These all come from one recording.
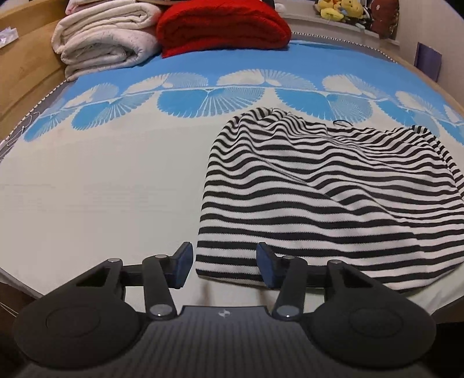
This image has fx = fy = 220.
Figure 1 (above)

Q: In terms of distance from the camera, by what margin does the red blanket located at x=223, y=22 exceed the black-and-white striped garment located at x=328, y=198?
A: 45.3 cm
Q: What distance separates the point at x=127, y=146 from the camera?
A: 38.7 cm
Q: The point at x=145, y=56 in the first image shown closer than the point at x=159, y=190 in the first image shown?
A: nope
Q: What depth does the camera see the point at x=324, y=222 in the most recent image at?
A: 19.7 cm
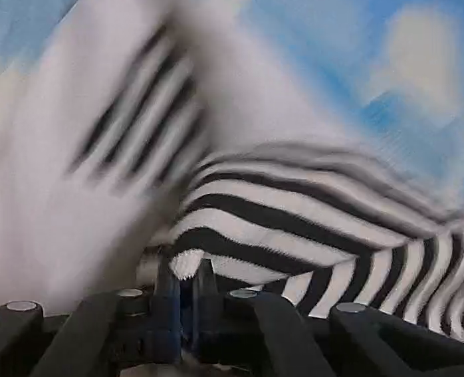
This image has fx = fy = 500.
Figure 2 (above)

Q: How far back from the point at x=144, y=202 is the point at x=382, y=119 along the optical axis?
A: 13.5 cm
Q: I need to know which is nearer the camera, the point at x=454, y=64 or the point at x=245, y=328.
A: the point at x=245, y=328
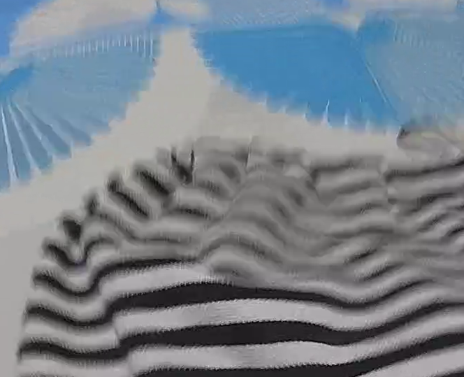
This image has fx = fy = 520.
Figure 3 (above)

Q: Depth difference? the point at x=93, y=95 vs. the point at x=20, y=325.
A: 11.9 cm
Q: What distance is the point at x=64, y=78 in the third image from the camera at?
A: 37.3 cm
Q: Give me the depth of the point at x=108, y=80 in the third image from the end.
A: 68.5 cm
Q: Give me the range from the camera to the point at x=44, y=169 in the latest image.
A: 30.9 cm
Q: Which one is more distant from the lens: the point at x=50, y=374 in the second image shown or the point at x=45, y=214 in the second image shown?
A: the point at x=45, y=214 in the second image shown
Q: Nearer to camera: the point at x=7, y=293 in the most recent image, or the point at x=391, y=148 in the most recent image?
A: the point at x=7, y=293 in the most recent image
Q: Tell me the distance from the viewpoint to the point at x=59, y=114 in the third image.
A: 34.5 cm
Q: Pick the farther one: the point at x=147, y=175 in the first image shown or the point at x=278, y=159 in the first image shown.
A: the point at x=147, y=175 in the first image shown
